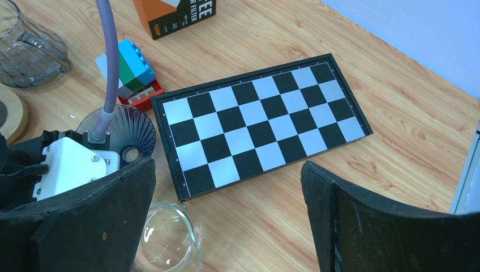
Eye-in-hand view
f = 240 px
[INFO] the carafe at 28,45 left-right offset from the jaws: left 26.9 centimetres
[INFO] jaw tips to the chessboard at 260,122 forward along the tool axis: 16.9 centimetres
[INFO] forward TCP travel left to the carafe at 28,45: 20.8 centimetres
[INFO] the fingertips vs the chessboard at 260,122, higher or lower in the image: lower
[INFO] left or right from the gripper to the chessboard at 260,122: right
